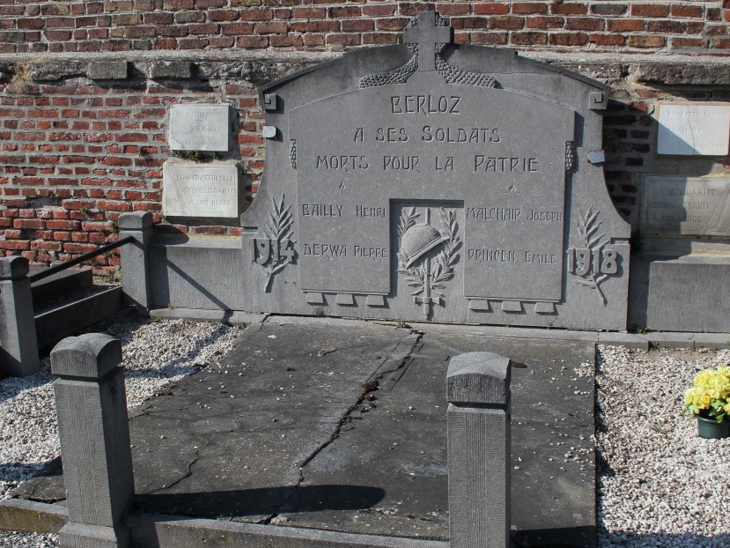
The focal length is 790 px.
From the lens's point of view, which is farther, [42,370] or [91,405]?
[42,370]

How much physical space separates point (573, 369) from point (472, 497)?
252 cm

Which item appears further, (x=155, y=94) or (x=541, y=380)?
(x=155, y=94)

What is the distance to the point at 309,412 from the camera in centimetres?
471

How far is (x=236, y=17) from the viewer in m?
6.74

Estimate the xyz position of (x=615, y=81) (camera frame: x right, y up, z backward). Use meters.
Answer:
(1.93, 1.49, -6.09)

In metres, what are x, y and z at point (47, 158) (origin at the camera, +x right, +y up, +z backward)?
(-2.92, 1.06, -7.19)

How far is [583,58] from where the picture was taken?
6.15 metres

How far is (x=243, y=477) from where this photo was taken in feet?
12.8

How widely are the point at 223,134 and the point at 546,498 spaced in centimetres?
431

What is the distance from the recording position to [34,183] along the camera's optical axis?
7262mm

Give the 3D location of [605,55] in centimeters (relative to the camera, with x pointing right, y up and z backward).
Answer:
(188, 170, -615)

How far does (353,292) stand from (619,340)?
2.07 metres

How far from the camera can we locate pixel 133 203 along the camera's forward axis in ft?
23.2

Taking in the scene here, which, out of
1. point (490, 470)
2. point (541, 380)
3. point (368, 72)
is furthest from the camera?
point (368, 72)

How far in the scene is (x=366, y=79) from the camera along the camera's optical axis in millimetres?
6059

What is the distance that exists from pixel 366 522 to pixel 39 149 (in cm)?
527

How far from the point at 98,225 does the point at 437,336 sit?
132 inches

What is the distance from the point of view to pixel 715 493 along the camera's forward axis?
12.4 ft

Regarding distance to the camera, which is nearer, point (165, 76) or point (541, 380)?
point (541, 380)

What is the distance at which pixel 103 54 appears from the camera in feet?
23.0

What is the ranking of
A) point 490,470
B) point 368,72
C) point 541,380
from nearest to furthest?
point 490,470 → point 541,380 → point 368,72

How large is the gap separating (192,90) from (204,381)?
278 centimetres
